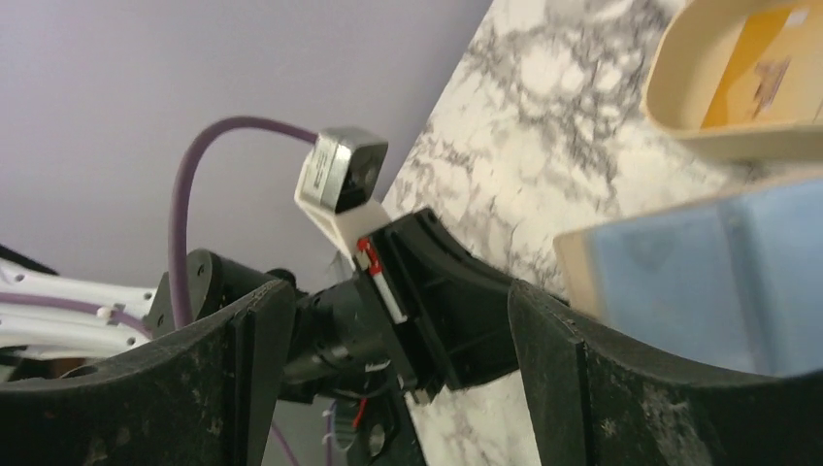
Is the fingertip distance to the blue card located at (x=699, y=271) shorter than 20 cm? Write 1 for yes and 0 for no. 1
